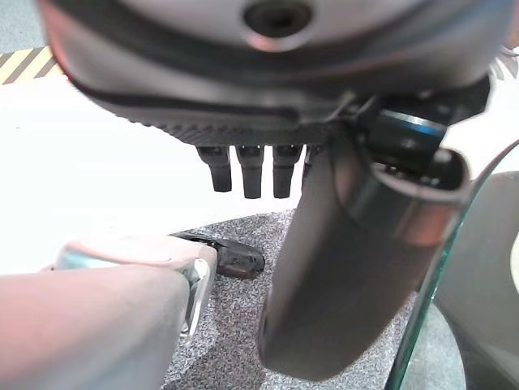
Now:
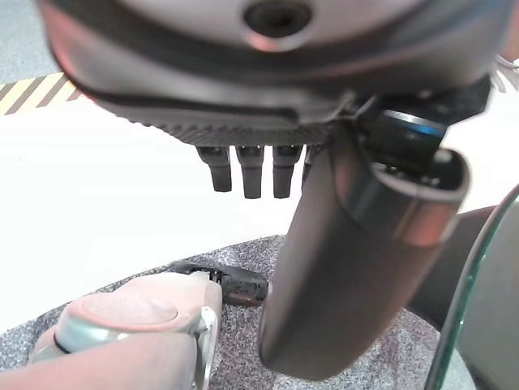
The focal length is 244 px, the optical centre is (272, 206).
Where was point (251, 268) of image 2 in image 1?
[248, 242]
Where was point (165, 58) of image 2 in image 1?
on the gripper
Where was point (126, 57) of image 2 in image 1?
on the gripper
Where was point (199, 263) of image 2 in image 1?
[197, 235]
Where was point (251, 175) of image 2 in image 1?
on the gripper
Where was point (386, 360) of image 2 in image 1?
hidden
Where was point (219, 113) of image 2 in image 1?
on the gripper
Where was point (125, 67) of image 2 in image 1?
on the gripper
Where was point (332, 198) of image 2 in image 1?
on the gripper
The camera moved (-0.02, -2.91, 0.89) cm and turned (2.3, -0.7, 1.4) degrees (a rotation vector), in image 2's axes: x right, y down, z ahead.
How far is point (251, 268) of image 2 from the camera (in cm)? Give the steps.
Match in image 1: (248, 242)
Lens distortion: small
With the camera's turn undone = (248, 242) rotated by (-2.3, 0.7, -1.4) degrees = (252, 253)
Disparity in y = 253 - 268 = -15 px
Pixels from centre = 253 - 206 = 47 px
Depth = (focal length · move down - pixels from centre · move ahead) / disparity = (244 · (-2.91) - 47 · 0.89) / (-15) = (-710.04 - 41.83) / (-15) = -751.87 / (-15) = 50.1 cm
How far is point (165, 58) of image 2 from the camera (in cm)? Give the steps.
Match in image 1: it moves with the camera, so can't triangulate
Depth by eye ≈ 4.8 cm
